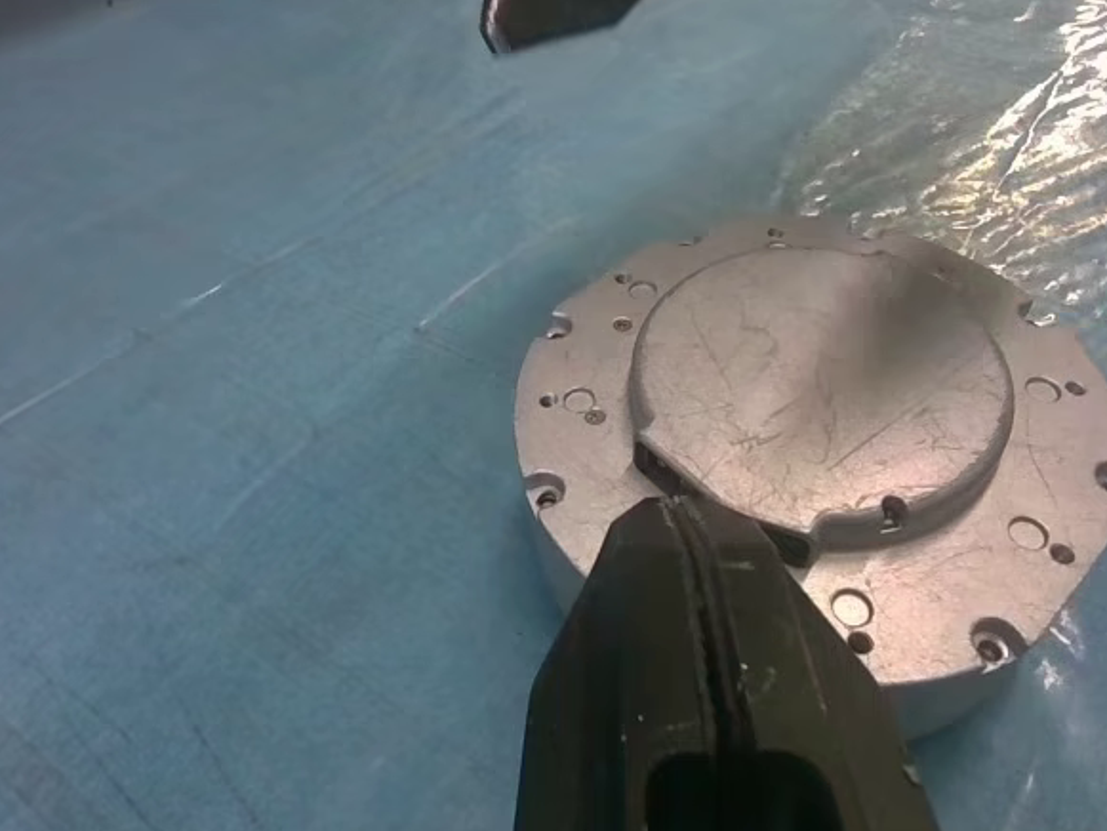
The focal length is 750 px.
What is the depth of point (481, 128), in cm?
25.8
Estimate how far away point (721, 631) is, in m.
0.066
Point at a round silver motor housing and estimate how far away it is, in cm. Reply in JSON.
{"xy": [873, 397], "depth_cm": 11.6}
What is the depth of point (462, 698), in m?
0.128
